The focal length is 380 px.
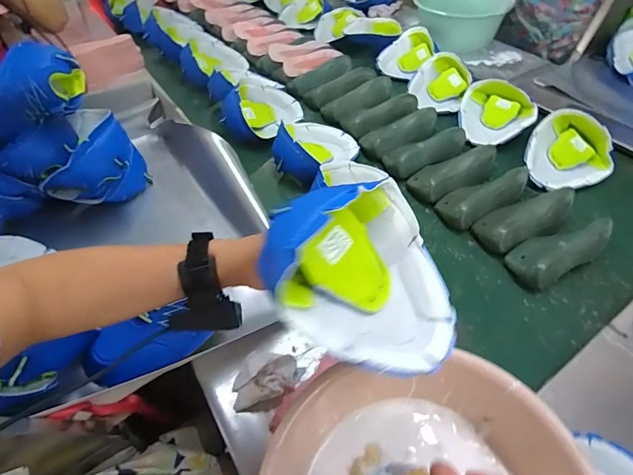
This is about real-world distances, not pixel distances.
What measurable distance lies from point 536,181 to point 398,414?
635 mm

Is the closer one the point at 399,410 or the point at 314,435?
the point at 314,435

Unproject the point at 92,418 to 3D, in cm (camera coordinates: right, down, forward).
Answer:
(-27.6, 22.3, 48.9)

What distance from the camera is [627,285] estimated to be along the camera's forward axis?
65.2 centimetres

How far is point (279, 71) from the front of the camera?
122.2cm

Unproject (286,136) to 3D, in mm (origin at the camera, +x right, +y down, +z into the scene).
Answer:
(-65, -224, 855)

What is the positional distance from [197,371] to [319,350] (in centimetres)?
17.5

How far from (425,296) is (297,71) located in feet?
3.220

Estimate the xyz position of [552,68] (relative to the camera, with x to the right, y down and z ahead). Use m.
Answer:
(0.717, -0.513, 1.127)

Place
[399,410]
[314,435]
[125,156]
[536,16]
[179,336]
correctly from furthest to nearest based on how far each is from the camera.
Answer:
1. [536,16]
2. [125,156]
3. [179,336]
4. [399,410]
5. [314,435]

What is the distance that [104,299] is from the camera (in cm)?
37.0

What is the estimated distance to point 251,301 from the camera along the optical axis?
23.57 inches

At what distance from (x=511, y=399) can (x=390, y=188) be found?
25.9 cm

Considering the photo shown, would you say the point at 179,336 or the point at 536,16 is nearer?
the point at 179,336

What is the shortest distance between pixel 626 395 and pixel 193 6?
1.768 meters

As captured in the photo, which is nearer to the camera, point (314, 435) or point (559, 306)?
point (314, 435)

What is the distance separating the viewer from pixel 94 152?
26.93 inches

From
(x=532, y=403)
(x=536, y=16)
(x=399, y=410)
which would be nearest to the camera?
(x=532, y=403)

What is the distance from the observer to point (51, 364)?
49.1 cm

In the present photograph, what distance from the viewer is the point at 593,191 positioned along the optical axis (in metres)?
0.819

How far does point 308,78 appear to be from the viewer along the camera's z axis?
113.9 centimetres

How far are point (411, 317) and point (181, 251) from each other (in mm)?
243

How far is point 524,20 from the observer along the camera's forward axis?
4.324ft
